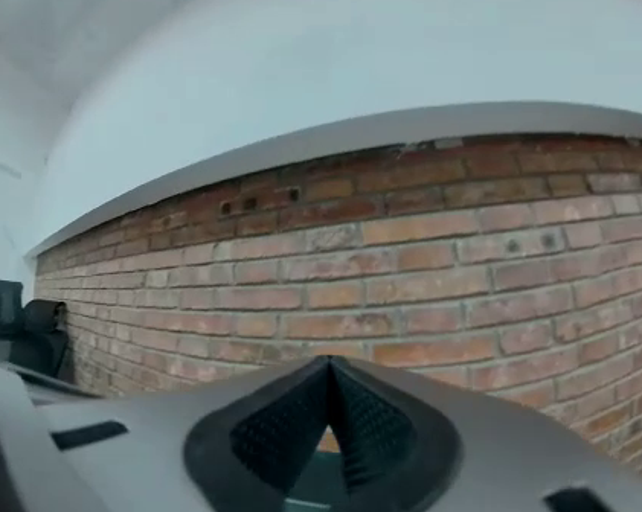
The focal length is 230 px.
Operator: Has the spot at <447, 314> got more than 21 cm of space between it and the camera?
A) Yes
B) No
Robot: A)
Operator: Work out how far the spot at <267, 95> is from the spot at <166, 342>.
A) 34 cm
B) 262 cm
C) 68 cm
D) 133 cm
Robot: C)
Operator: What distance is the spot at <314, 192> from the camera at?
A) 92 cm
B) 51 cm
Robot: B)
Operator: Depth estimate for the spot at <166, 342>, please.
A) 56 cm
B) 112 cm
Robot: A)
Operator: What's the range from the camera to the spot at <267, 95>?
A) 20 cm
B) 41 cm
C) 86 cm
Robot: B)
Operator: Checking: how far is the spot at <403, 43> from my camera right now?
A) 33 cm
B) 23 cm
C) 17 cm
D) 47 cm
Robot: A)
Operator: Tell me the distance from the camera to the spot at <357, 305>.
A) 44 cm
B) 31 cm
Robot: A)
